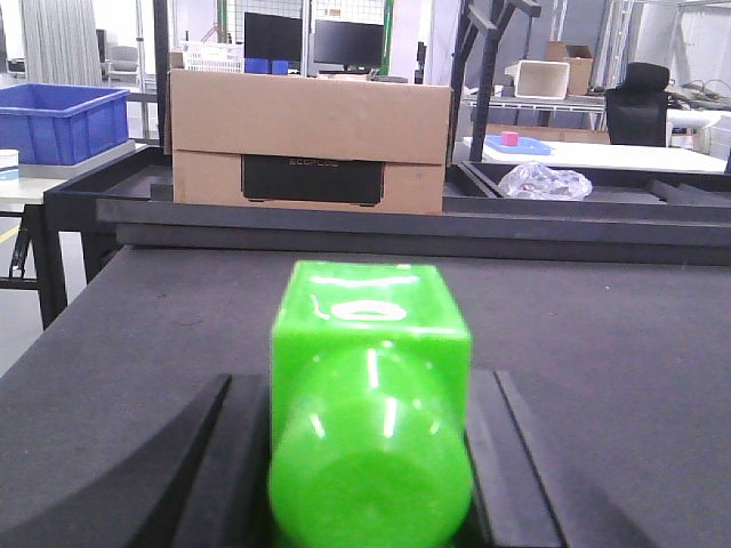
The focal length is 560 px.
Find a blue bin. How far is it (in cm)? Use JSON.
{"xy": [63, 119], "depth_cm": 141.1}
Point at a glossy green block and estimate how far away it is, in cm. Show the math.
Position in the image: (368, 343)
Edge pixels: (270, 404), (465, 404)
Span in the image = 465 − 270 = 195 px
Actual span ≈ 3.1 cm
Distance from the camera = focal length × actual span ÷ span in the image = 560 × 3.1 ÷ 195 = 8.9 cm
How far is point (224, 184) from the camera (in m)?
0.938
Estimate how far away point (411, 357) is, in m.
0.089
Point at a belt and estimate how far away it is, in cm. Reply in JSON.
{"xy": [618, 343], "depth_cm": 73.6}
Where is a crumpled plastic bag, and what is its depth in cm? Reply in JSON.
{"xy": [548, 179], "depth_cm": 171.9}
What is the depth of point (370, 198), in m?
0.965
